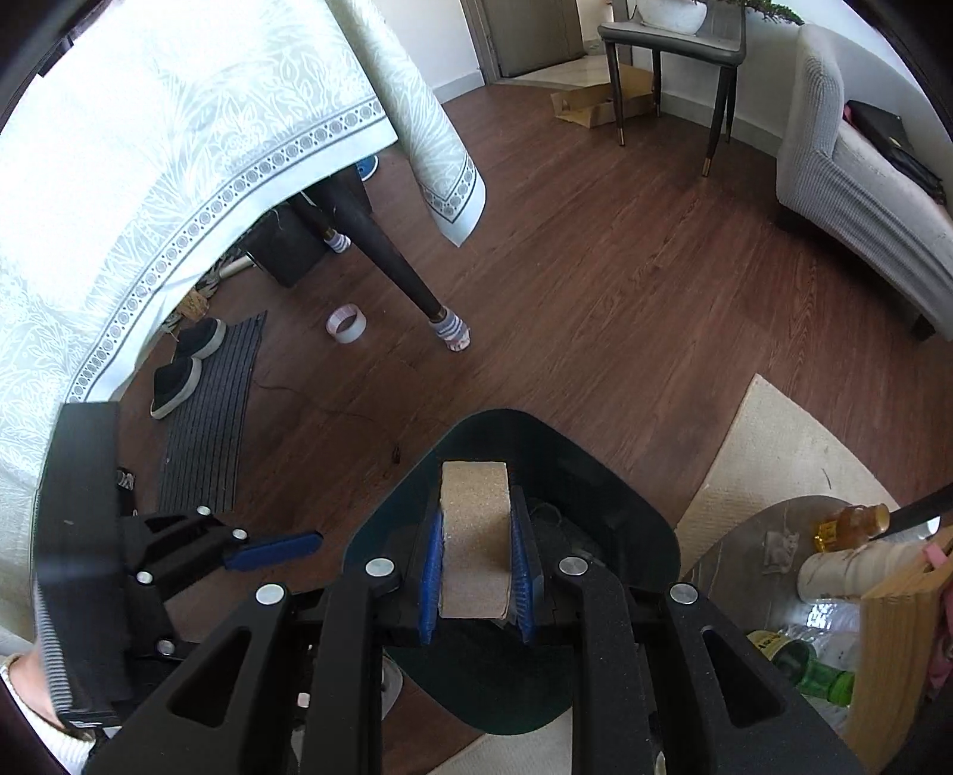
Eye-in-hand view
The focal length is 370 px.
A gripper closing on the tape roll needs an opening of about 3 in.
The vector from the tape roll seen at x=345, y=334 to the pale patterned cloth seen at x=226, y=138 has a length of 23 in.
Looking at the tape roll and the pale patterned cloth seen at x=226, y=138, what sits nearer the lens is the pale patterned cloth.
